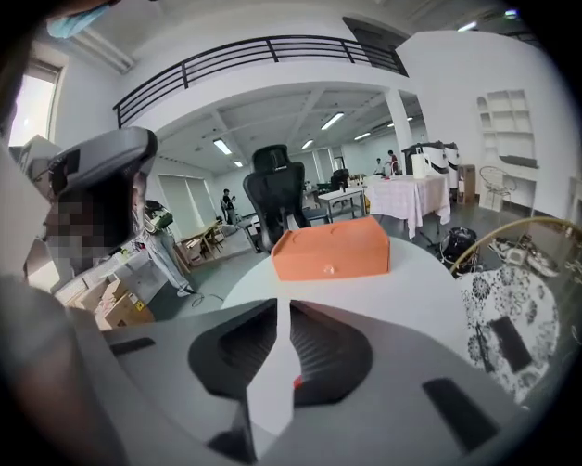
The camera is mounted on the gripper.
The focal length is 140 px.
Operator: From this vantage point, how far off is the point at (180, 179) in mm?
Robot: 3537mm.
Operator: Which is the closer of the two, the point at (397, 128) or the point at (328, 279)?
Robot: The point at (328, 279).
Operator: How far is the point at (180, 179) from the point at (287, 179) in mm?
Robot: 4506mm.
Operator: I'd like to know how much farther the point at (259, 187) is than the point at (383, 240) from where the camera is. Measure in mm.
Robot: 650mm.
